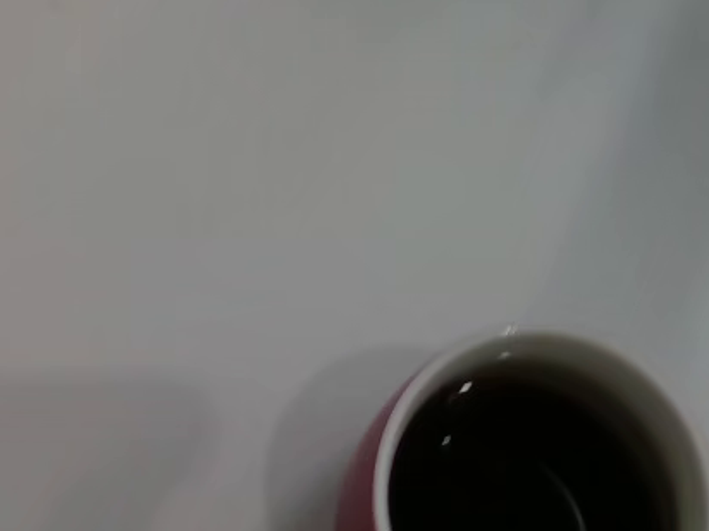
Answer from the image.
Can you tell how far the cup located at (357, 519) is from the camera?
About 0.256 metres

Can you tell how far the spot at pixel (587, 227) is from the camera?
About 0.361 metres

Can you tell how far the spot at pixel (338, 220) is from the camera?
About 0.359 metres

Can you tell how far the spot at pixel (677, 36) is from the camera?
About 0.395 metres

Can you tell how far the spot at pixel (382, 7) is from the camera?
About 0.395 metres

